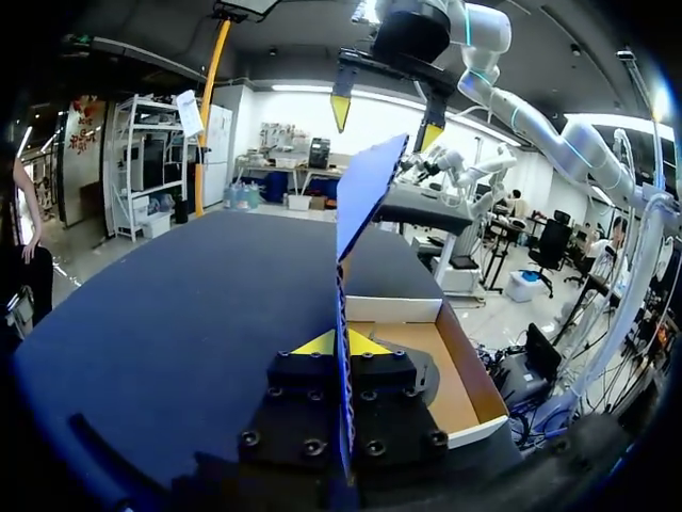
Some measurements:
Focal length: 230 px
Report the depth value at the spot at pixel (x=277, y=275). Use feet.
Roughly 1.2 ft.
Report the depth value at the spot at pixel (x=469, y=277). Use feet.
Roughly 5.5 ft.
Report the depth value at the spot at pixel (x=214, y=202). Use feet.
Roughly 12.5 ft.
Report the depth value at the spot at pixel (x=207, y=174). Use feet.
Roughly 11.1 ft.
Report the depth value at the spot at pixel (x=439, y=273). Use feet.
Roughly 5.1 ft.
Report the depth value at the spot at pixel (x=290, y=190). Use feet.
Roughly 14.7 ft.
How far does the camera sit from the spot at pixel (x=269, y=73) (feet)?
Approximately 11.5 ft.
